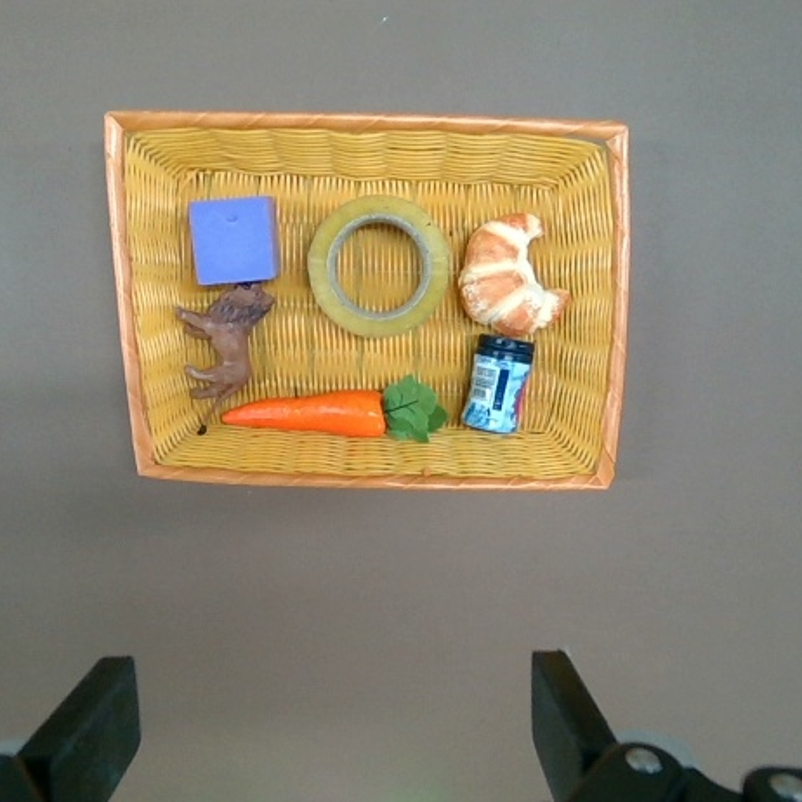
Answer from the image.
From the gripper, is the tape toward the left or right edge of the image?
left
quick one: in the image, would the tape go down or up to get to the tray near 368,125?
up
Would moving the gripper ahead by 20 cm leave its fingertips short of the tray near 368,125?
yes
